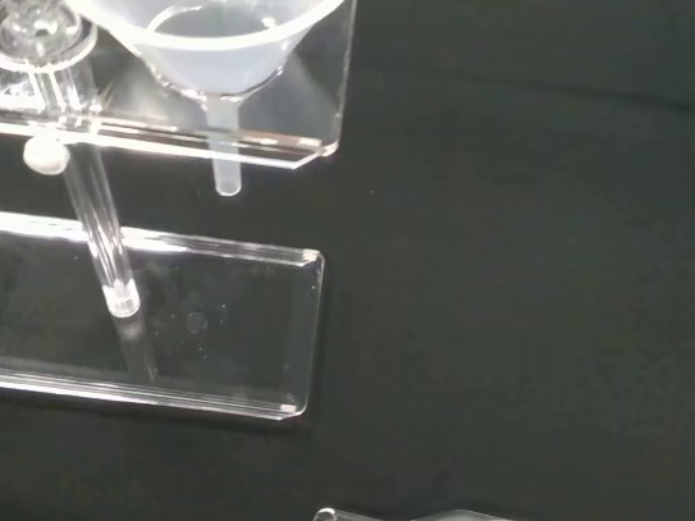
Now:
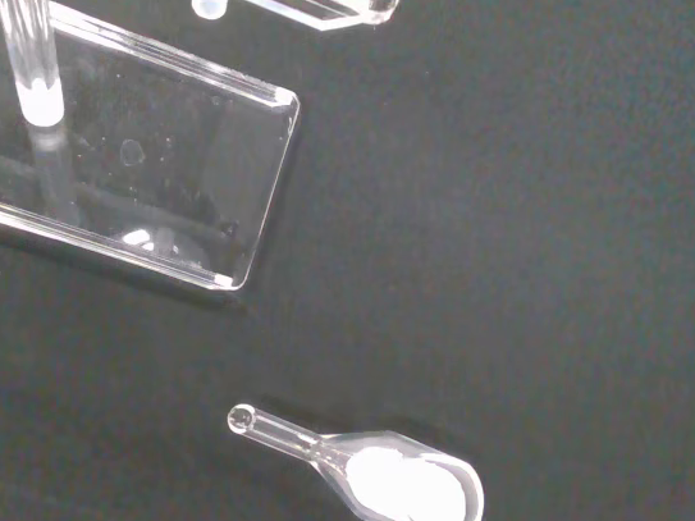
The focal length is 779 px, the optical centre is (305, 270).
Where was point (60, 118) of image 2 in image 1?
[138, 307]
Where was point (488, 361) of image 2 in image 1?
[533, 436]
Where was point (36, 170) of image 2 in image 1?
[123, 351]
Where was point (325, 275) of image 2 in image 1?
[373, 389]
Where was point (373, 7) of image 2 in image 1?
[322, 144]
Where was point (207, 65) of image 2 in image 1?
[245, 245]
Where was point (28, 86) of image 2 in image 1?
[111, 284]
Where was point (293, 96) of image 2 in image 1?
[318, 253]
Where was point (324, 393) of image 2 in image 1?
[393, 489]
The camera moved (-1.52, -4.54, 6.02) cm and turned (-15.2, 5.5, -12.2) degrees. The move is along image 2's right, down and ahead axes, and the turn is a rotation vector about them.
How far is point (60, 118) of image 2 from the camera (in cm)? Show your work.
Same point in image 1: (138, 307)
Lens distortion: small
Without the rotation = (138, 307) rotated by (15.2, -5.5, 12.2) degrees = (70, 50)
Shift in y = 50 - 118 = -68 px
Pixels from centre = 50 - 270 = -220 px
Depth = (focal length * move down - pixels from centre * move ahead) / shift = (779 * (-4.54) - (-220) * 6.02) / (-68) = (-3536.66 - (-1324.4)) / (-68) = -2212.26 / (-68) = 32.5 cm
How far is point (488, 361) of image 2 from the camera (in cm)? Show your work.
Same point in image 1: (533, 436)
Lens distortion: small
Without the rotation = (533, 436) rotated by (15.2, -5.5, 12.2) degrees = (432, 261)
Shift in y = 261 - 361 = -100 px
Pixels from centre = 261 - 270 = -9 px
Depth = (focal length * move down - pixels from centre * move ahead) / shift = (779 * (-4.54) - (-9) * 6.02) / (-100) = (-3536.66 - (-54.18)) / (-100) = -3482.48 / (-100) = 34.8 cm
